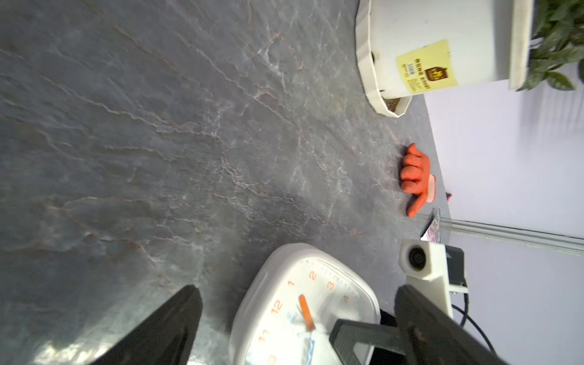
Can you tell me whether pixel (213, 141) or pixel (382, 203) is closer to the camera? Pixel (213, 141)
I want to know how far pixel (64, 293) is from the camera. 3.6 inches
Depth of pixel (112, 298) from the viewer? 4.1 inches
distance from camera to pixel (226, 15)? 5.4 inches
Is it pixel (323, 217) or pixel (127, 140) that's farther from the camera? Pixel (323, 217)
